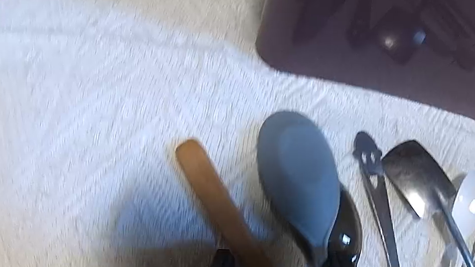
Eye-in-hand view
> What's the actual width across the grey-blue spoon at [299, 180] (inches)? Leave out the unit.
1.3
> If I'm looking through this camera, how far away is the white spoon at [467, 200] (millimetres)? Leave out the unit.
159
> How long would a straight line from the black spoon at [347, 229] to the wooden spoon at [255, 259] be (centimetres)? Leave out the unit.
4.4
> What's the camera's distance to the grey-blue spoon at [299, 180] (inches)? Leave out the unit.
5.0
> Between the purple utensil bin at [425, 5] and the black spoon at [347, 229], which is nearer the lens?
purple utensil bin
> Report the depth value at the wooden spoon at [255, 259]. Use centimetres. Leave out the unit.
12.8
